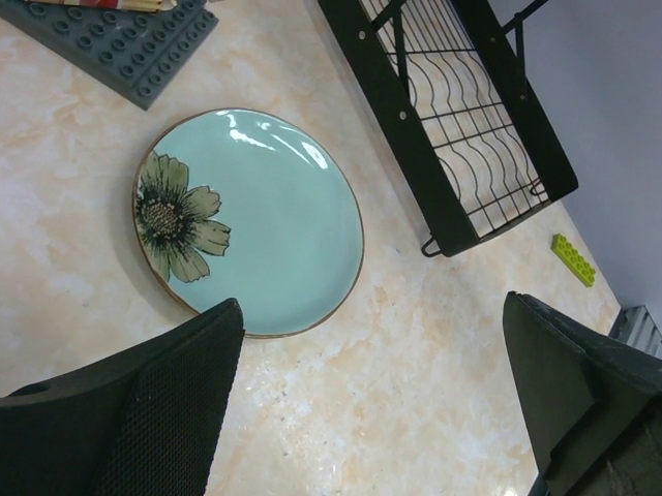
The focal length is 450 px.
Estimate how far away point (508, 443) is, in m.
0.492
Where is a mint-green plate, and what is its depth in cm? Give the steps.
Location: (247, 221)
Edge pixels: (138, 171), (359, 268)
Apparent size = √((359 - 138)² + (268 - 171)²) = 241 px
True size ≈ 19.5 cm
Distance from the camera = focal length × true size / apparent size = 450 × 19.5 / 241 = 36.4 cm
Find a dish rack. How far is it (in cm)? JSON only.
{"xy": [433, 59], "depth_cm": 60.1}
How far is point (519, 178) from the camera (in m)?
0.639
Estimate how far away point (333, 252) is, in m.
0.414
